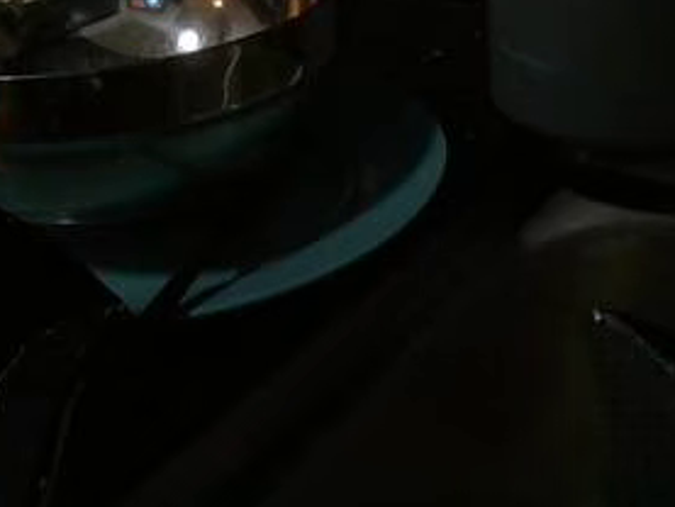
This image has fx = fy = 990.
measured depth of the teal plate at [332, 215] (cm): 32.9
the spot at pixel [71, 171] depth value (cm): 29.8
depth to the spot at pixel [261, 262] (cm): 30.5
